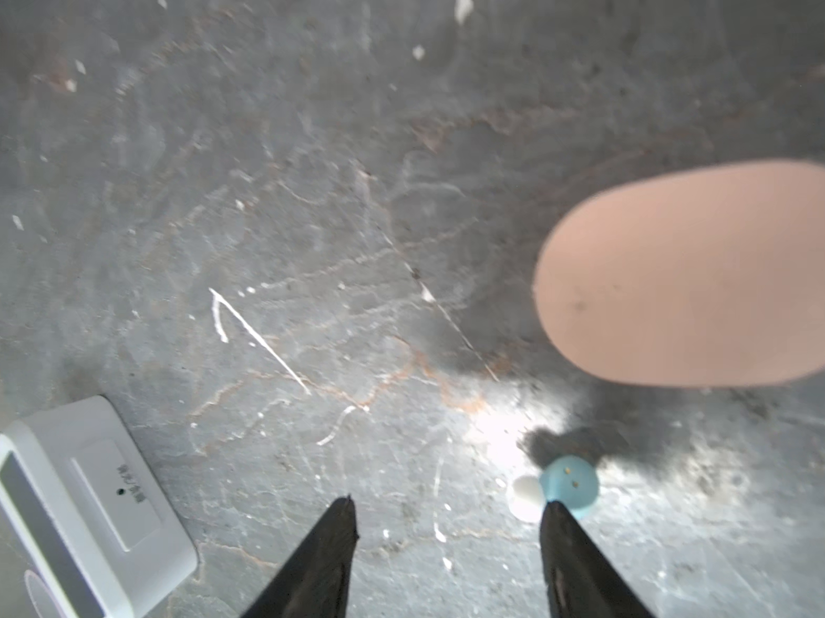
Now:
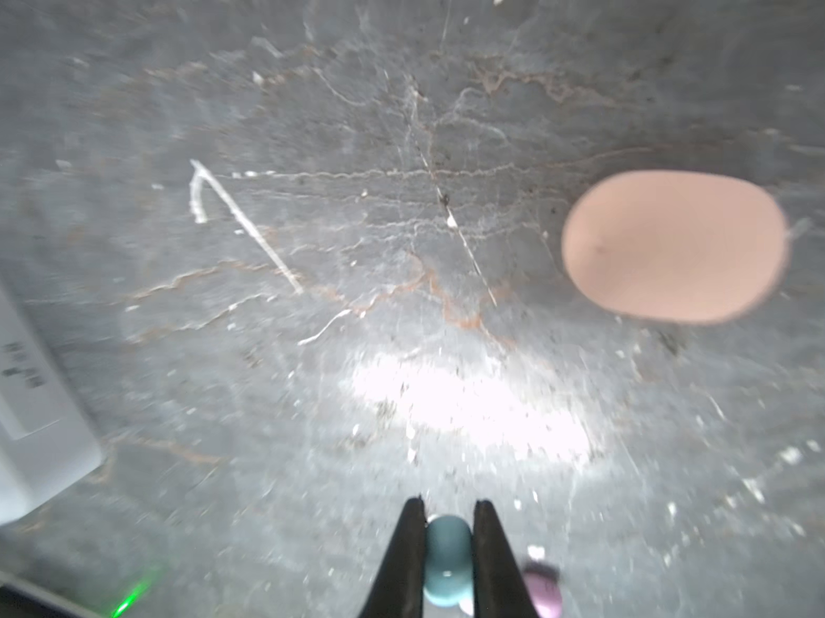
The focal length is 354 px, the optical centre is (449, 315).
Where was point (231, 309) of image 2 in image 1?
[260, 416]
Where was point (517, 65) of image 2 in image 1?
[454, 112]
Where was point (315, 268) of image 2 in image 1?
[316, 368]
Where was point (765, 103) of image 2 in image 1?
[801, 35]
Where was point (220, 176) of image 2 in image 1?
[230, 297]
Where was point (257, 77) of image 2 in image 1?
[239, 204]
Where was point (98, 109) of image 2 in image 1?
[147, 264]
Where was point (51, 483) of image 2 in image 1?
[152, 593]
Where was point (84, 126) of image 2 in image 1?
[142, 280]
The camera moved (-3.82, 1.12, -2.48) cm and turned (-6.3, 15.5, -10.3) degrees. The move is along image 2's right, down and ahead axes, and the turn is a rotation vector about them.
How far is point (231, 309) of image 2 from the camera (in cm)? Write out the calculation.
Same point in image 1: (260, 416)
Lens distortion: small
With the camera's turn undone = (260, 416) rotated by (6.3, -15.5, 10.3) degrees = (103, 341)
Disparity in x = 103 − 231 = -128 px
Pixels from centre = 103 − 449 = -346 px
Depth = (focal length × move right − pixels from centre × move ahead) / disparity = (354 × (-3.82) − (-346) × (-2.48)) / (-128) = (-1352.28 − 858.08) / (-128) = -2210.36 / (-128) = 17.3 cm
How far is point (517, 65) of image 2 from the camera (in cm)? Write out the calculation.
Same point in image 1: (454, 112)
Lens distortion: small, but non-square pixels can throw off triangulation
Estimated depth ≈ 12.1 cm
